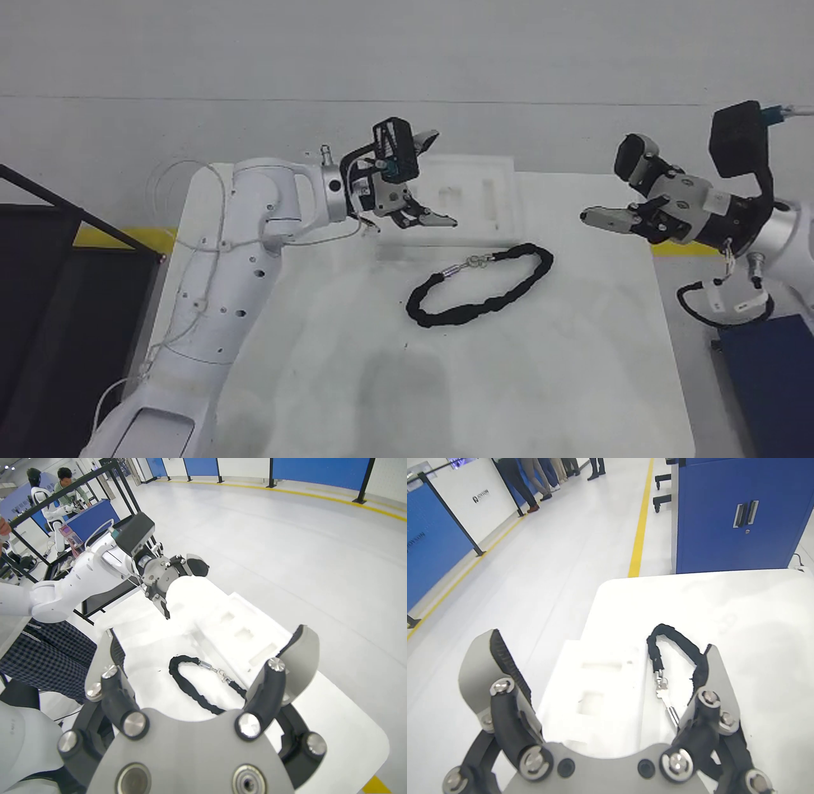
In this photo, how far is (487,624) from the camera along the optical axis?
1.731m

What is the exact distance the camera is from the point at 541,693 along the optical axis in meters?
1.118

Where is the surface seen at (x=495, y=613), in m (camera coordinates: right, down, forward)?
(-1.132, -0.127, 1.815)

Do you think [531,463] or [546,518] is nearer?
[546,518]

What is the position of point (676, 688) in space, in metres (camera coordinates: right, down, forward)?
(0.134, 0.126, 0.369)

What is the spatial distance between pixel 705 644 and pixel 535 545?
283.7 cm

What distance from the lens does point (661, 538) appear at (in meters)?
1.960

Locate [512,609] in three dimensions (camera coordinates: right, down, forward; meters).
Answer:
(-0.950, -0.161, 1.790)

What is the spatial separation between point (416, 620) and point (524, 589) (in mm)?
1546

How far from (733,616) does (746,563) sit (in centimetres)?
85.9

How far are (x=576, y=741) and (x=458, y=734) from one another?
1251 millimetres

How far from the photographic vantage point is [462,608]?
2060mm

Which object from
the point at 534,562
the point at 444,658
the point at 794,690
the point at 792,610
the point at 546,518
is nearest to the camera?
the point at 794,690

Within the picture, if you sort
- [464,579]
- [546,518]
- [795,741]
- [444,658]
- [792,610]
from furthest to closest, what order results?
[546,518], [464,579], [444,658], [792,610], [795,741]

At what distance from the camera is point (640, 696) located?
344 millimetres

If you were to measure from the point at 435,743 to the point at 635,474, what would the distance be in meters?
4.860

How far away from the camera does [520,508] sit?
384.4 cm

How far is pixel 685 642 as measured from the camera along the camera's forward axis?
16.41 inches

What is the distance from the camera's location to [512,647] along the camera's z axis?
144.5 cm

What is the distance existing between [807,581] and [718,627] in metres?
0.282

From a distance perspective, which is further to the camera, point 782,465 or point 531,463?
point 531,463

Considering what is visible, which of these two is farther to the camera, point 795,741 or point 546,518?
point 546,518

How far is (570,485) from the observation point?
4.617 metres
